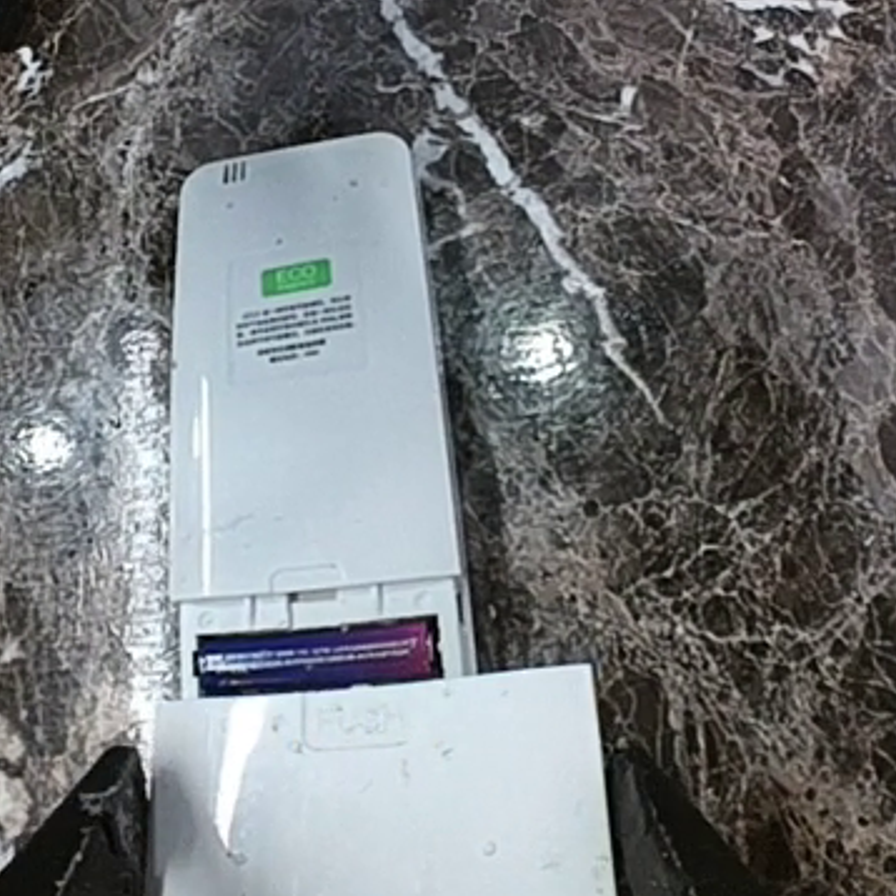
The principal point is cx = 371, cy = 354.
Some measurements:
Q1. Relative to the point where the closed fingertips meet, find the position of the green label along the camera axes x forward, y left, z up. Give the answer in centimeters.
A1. [8.3, 1.3, 6.8]

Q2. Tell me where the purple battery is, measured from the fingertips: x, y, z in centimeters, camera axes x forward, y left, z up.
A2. [4.8, -0.3, 0.1]

